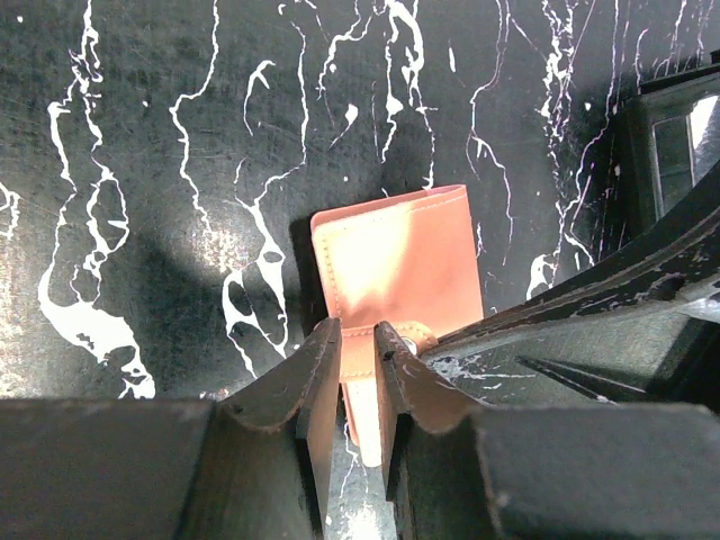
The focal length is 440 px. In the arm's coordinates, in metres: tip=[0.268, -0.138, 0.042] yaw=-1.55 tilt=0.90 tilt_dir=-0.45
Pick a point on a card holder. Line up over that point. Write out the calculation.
Card holder: at (394, 264)
Going straight down, the gripper lands at: (314, 314)
Error right in the picture ≈ 0.026 m
Error up in the picture ≈ 0.021 m
Picture right, in the arm's axes = (cos(yaw), sin(yaw)) = (cos(-1.55), sin(-1.55)) = (0.021, -1.000)
Picture up, in the arm's axes = (-sin(yaw), cos(yaw)) = (1.000, 0.021)
Move = error right * picture right + error up * picture up = 0.026 * (0.021, -1.000) + 0.021 * (1.000, 0.021) = (0.022, -0.026) m
Target = tip + move = (0.268, -0.138) + (0.022, -0.026) = (0.290, -0.164) m
Distance to move = sqrt(0.022^2 + (-0.026)^2) = 0.034 m
Already lined up (within 0.02 m)? 0.034 >= 0.02, so no
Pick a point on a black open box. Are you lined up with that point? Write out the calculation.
Black open box: at (675, 140)
Going straight down, the gripper lands at: (314, 314)
Error right in the picture ≈ 0.184 m
Error up in the picture ≈ 0.084 m
Picture right, in the arm's axes = (cos(yaw), sin(yaw)) = (cos(-1.55), sin(-1.55)) = (0.021, -1.000)
Picture up, in the arm's axes = (-sin(yaw), cos(yaw)) = (1.000, 0.021)
Move = error right * picture right + error up * picture up = 0.184 * (0.021, -1.000) + 0.084 * (1.000, 0.021) = (0.088, -0.182) m
Target = tip + move = (0.268, -0.138) + (0.088, -0.182) = (0.356, -0.320) m
Distance to move = sqrt(0.088^2 + (-0.182)^2) = 0.202 m
Lined up (within 0.02 m)? 0.202 >= 0.02, so no
